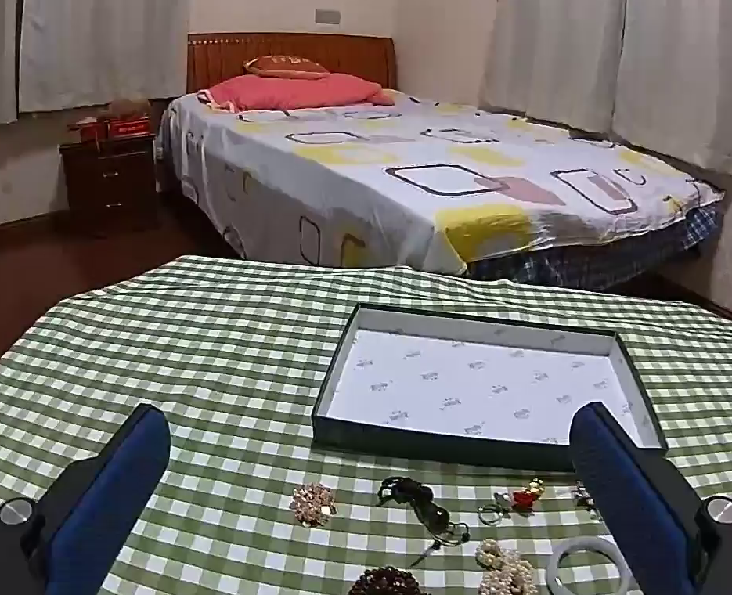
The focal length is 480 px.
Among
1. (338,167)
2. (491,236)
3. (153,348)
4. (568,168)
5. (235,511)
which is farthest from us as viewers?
(568,168)

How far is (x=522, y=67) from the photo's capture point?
2.032 metres

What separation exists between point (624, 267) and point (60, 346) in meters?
1.291

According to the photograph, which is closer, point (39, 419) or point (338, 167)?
point (39, 419)

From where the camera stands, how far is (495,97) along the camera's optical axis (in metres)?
2.220

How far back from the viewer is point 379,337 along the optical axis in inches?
23.00

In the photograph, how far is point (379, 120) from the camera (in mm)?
1852

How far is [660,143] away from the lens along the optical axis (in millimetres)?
1572

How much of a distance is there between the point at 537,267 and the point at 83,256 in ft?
6.210

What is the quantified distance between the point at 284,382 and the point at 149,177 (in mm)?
1953

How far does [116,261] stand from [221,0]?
1536mm

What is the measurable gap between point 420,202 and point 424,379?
0.429 metres

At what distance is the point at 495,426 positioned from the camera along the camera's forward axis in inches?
17.70

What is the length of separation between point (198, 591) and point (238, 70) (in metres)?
2.623

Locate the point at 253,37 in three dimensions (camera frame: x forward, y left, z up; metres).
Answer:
(2.363, 0.634, 1.437)

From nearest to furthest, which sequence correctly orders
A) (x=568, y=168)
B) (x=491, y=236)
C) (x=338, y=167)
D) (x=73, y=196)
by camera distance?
(x=491, y=236) < (x=338, y=167) < (x=568, y=168) < (x=73, y=196)

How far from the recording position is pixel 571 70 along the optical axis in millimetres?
1800

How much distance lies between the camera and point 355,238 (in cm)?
95.6

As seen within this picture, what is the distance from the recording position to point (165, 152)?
2305 millimetres

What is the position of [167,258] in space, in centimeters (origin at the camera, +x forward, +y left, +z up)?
(192.1, 83.8, 15.8)

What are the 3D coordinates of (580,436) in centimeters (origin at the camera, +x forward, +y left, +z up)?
(10.8, -5.3, -3.5)

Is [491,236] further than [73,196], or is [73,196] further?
[73,196]

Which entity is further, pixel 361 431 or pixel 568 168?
pixel 568 168
